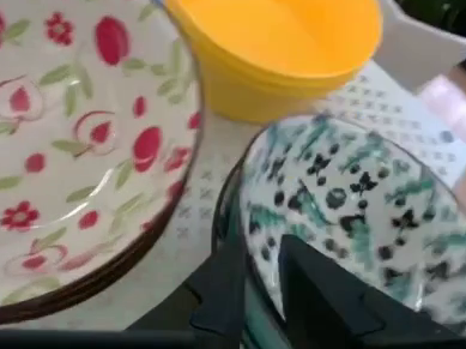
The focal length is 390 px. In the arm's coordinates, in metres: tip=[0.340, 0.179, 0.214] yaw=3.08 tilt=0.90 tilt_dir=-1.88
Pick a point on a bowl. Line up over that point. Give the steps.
Bowl: pixel (14, 101)
Spot straight below the gripper: (184, 311)
Offset right in the picture ≈ -0.084 m
Offset up in the picture ≈ 0.072 m
Picture right, in the arm's axes = (cos(yaw), sin(yaw)) = (cos(3.08), sin(3.08)) = (-0.998, 0.062)
Picture up, in the arm's axes = (-sin(yaw), cos(yaw)) = (-0.062, -0.998)
Move = offset right * picture right + offset up * picture up = -0.084 * (-0.998, 0.062) + 0.072 * (-0.062, -0.998) = (0.079, -0.077) m
New position = tip + move = (0.340, 0.179) + (0.079, -0.077) = (0.419, 0.102) m
Distance to move = sqrt(0.079^2 + (-0.077)^2) = 0.110 m
Lined up before the move (within 0.02 m)? 0.110 >= 0.02, so no
